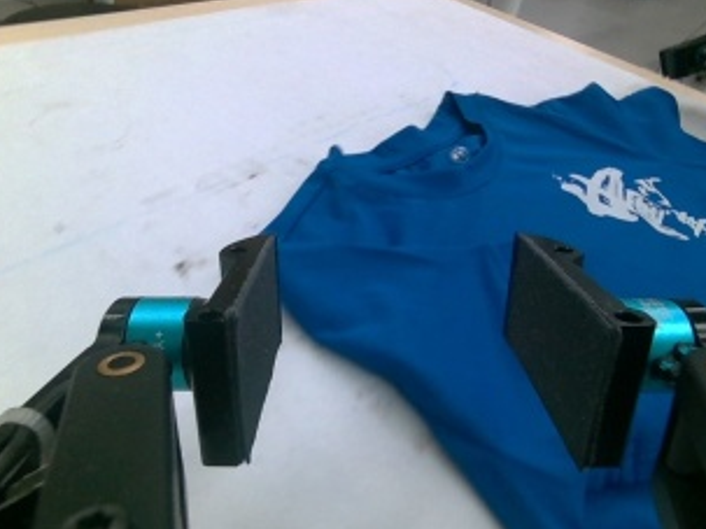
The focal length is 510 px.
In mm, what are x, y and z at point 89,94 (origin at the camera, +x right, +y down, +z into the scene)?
(-159, -103, 304)

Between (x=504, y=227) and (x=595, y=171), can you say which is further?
(x=595, y=171)

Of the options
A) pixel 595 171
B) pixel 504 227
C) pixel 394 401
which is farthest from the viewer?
pixel 595 171

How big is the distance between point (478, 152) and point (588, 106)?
13.3 centimetres

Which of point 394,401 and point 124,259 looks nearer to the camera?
point 394,401

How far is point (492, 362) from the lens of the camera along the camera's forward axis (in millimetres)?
195

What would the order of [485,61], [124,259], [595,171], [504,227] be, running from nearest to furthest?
[124,259], [504,227], [595,171], [485,61]

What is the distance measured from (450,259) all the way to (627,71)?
40.8 cm

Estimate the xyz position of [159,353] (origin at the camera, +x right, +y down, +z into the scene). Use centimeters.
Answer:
(-2.8, 1.3, 7.2)

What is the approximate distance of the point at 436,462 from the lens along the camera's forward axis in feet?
0.554

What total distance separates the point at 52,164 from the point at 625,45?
3.318 metres

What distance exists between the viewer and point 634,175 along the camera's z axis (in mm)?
336

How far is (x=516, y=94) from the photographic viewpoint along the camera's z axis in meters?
0.412

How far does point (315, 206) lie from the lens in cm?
25.2

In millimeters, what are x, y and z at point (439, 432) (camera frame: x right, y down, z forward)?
(29, 57, 171)

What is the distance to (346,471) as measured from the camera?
6.33 inches

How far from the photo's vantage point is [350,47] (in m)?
0.426

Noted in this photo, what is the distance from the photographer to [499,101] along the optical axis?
1.166ft

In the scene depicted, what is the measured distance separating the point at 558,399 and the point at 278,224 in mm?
169

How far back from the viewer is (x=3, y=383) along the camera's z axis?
0.536ft

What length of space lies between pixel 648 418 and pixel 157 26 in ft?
1.364

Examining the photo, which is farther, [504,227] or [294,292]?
[504,227]

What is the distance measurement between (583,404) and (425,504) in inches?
3.72
